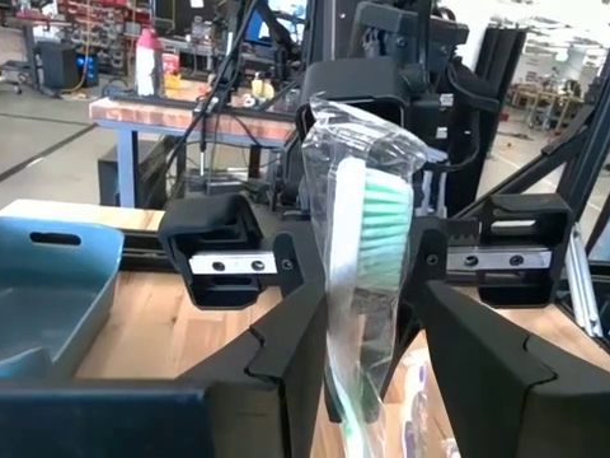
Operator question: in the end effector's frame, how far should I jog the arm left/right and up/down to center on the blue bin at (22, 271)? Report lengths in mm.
left 329 mm / down 121 mm
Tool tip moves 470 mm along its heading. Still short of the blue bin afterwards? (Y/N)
N
